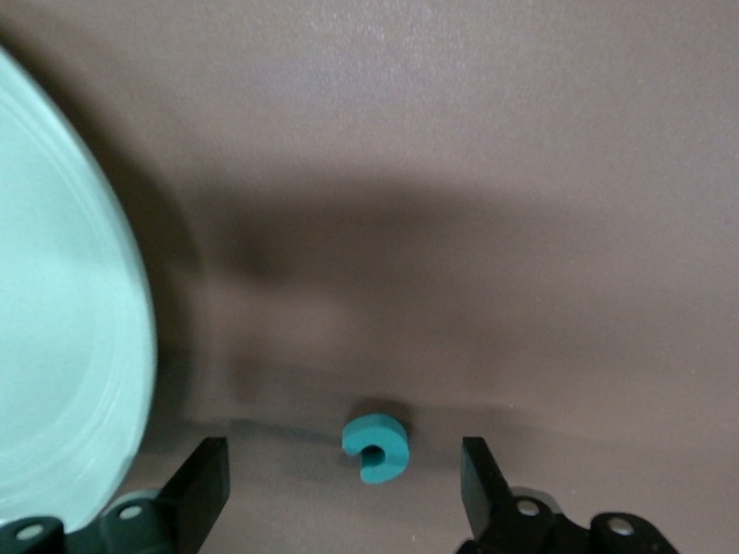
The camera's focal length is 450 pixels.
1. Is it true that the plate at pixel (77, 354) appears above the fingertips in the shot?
Yes.
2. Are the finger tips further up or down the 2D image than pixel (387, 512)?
Up.
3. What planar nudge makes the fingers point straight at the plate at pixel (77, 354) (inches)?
3 inches to the left, 2 inches up.
